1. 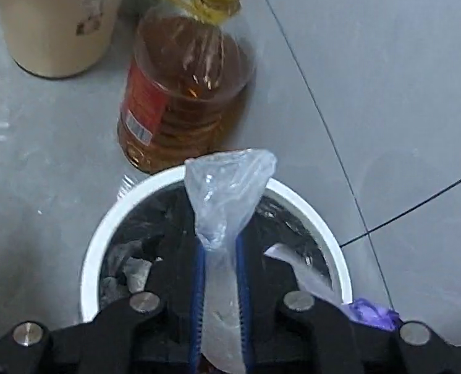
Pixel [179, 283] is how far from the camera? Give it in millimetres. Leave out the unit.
88
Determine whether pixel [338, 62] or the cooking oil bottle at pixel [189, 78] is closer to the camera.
pixel [338, 62]
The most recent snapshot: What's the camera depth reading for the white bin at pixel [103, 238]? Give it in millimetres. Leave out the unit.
296
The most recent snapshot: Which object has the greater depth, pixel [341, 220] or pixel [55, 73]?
pixel [55, 73]
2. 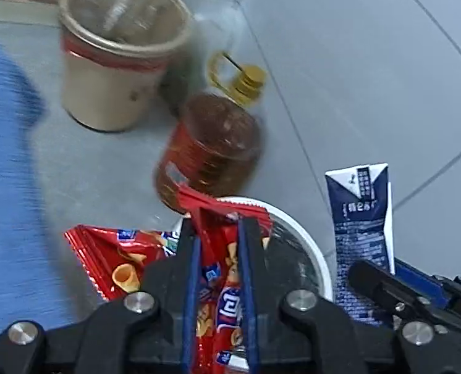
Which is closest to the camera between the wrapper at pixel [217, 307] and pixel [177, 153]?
wrapper at pixel [217, 307]
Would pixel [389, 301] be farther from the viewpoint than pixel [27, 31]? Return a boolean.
false
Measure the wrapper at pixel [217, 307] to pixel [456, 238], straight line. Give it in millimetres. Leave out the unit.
353
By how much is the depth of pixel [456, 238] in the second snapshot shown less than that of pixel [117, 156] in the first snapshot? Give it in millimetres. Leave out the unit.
244
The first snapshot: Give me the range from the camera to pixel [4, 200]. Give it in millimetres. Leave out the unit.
518
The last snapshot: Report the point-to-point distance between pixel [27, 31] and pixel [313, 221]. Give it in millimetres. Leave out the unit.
892
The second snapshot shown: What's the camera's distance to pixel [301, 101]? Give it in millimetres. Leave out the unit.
618
